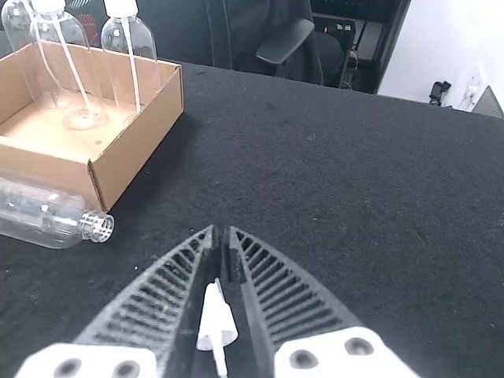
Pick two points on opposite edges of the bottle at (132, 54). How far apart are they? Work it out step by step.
Real size ~ 3.9 cm
Edges: (107, 58), (155, 51)
Size in pixels = sqrt((155 - 107)**2 + (58 - 51)**2) = 49 px
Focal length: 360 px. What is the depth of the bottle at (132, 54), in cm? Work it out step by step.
Distance = focal length * real size / size in pixels = 360 * 3.9 / 49 = 28.7 cm
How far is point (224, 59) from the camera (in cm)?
58.8
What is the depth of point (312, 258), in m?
0.23
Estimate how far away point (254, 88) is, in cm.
38.3
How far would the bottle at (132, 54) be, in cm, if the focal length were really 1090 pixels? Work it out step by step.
Distance = focal length * real size / size in pixels = 1090 * 3.9 / 49 = 86.8 cm
